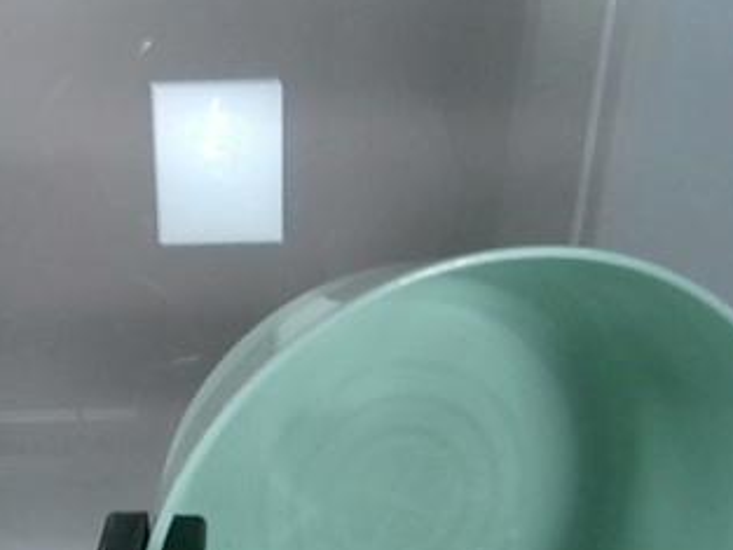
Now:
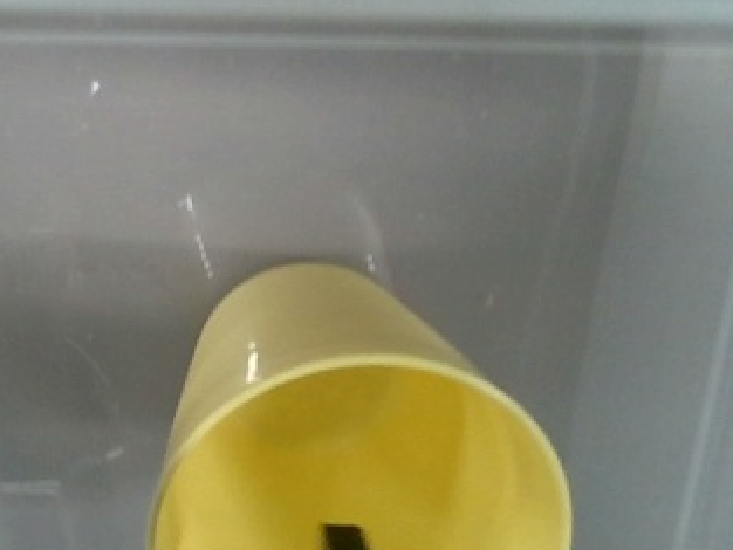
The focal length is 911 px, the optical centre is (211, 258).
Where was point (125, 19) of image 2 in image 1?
out of view
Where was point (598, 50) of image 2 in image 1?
out of view
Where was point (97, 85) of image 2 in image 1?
out of view
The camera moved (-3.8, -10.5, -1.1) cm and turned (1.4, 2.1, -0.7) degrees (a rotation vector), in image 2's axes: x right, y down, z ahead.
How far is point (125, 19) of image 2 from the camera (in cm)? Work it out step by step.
Same point in image 1: out of view, so can't triangulate
Depth by eye: about 21.7 cm
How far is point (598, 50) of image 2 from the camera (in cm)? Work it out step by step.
Same point in image 1: out of view, so can't triangulate
Depth by eye: about 22.3 cm
